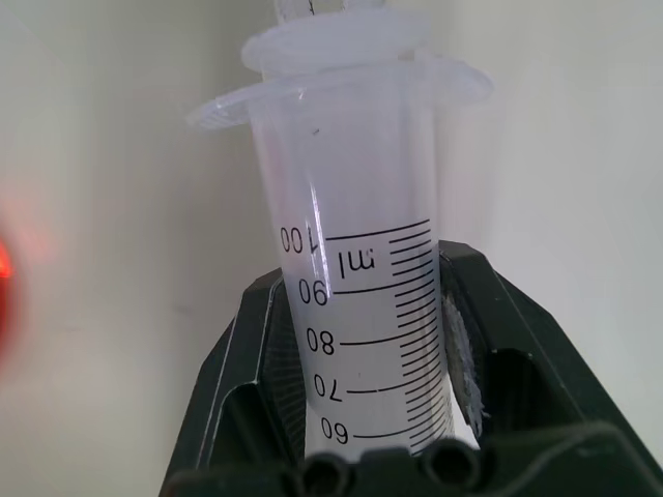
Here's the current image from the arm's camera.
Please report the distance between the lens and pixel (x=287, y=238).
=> ~7.7 centimeters
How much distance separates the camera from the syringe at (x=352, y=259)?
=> ~7.4 centimeters
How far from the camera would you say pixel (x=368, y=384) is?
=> ~7.9 centimeters
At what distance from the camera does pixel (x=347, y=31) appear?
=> ~6.9 centimeters
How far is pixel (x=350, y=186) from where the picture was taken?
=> ~7.2 centimeters
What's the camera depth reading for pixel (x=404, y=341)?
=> ~7.8 centimeters
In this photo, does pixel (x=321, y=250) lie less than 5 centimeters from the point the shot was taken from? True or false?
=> False
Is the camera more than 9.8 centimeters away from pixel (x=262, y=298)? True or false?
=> False
